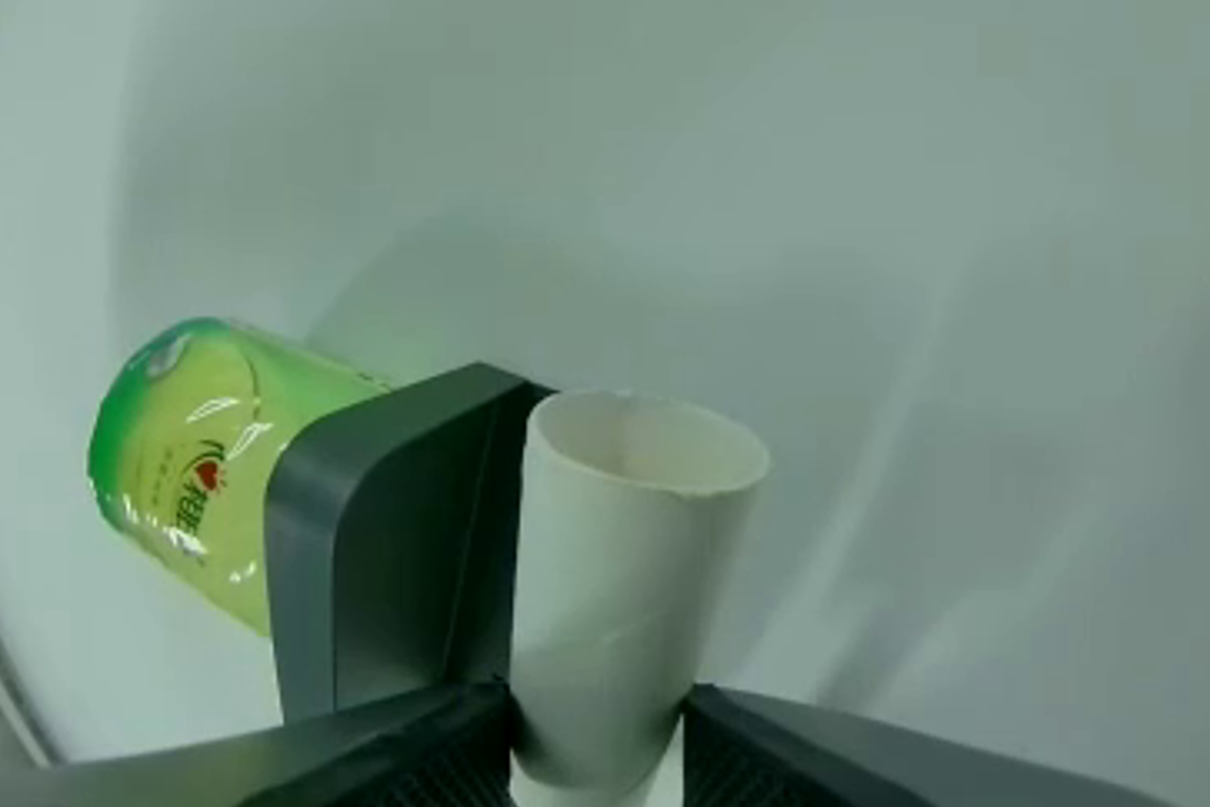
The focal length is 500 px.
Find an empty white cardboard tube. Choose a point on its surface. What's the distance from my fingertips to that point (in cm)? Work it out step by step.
Where the fingertips would meet: at (554, 668), depth ~ 10.7 cm
Empty white cardboard tube: at (621, 595), depth ~ 7.7 cm
Forward = object depth - fingertip depth = 7.7 - 10.7 = -3.0 cm
Right of the fingertips ~ 1.3 cm
Down from the fingertips ~ -2.7 cm
Distance = sqrt(forward**2 + right**2 + down**2) = sqrt((-3.0)**2 + 1.3**2 + (-2.7)**2) = 4.2 cm
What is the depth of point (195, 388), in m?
0.13
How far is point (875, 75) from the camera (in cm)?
11.7
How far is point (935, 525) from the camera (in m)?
0.15
